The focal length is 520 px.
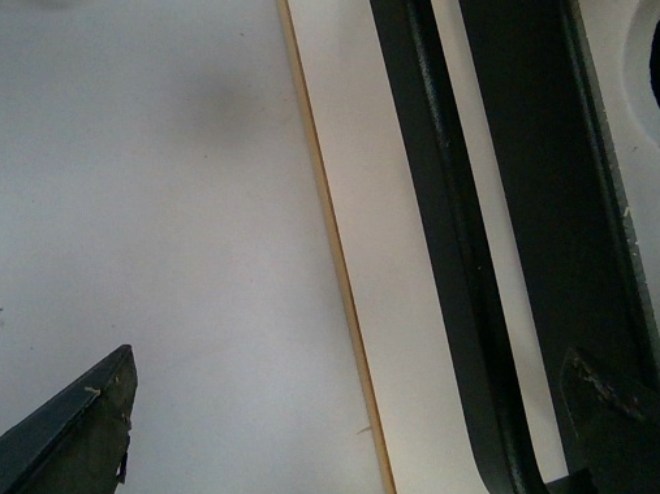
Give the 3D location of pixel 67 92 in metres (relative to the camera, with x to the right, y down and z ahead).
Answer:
(-0.121, -0.071, 0.230)

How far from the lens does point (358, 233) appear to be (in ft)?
0.772

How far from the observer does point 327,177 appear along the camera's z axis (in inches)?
10.00

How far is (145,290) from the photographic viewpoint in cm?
23.6

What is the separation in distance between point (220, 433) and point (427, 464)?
0.313 ft

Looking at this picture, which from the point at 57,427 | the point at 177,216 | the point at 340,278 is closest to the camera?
the point at 57,427

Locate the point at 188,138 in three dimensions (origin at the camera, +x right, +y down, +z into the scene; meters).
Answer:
(-0.069, -0.053, 0.248)

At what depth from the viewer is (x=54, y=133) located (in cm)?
22.7

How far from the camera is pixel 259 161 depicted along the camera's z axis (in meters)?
0.260

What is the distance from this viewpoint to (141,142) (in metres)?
0.240

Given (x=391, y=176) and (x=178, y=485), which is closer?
(x=391, y=176)

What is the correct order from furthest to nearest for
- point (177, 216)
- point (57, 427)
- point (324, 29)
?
1. point (177, 216)
2. point (324, 29)
3. point (57, 427)

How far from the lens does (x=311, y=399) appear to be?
0.851 feet

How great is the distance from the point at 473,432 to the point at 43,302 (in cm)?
19.1

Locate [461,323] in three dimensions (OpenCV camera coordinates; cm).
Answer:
(2.7, 1.6, 10.8)

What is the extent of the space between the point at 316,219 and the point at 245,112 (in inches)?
2.56

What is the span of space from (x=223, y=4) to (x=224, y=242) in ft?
0.399

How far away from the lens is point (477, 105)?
123mm

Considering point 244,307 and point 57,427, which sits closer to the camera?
point 57,427

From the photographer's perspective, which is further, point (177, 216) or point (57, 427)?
point (177, 216)

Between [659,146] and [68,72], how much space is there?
23.3 centimetres

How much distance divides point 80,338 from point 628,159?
216 mm

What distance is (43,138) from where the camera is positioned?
22.5cm
